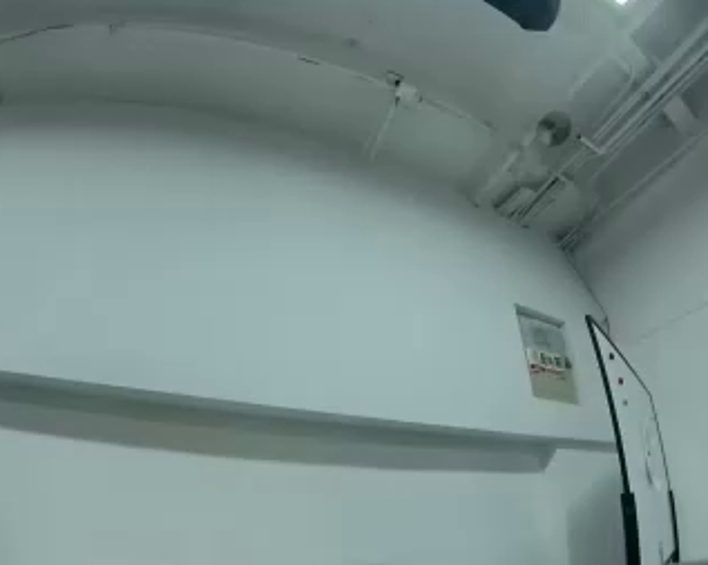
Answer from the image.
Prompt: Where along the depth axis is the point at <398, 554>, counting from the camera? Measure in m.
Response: 0.909 m

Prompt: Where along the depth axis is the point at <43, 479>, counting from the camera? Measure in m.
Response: 0.690 m

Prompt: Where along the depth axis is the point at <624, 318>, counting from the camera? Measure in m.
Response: 1.881 m

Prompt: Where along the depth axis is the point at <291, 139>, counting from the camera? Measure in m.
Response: 1.895 m

